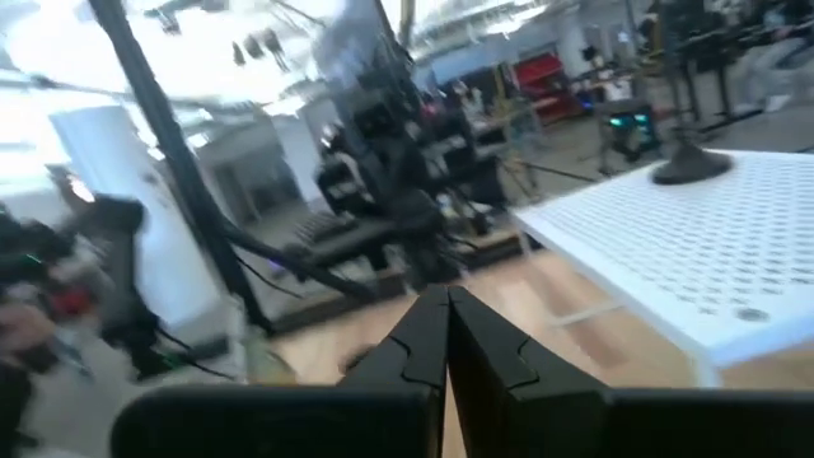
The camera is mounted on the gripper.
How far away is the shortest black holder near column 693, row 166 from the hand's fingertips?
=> The fingertips are 38.1 cm from the shortest black holder.
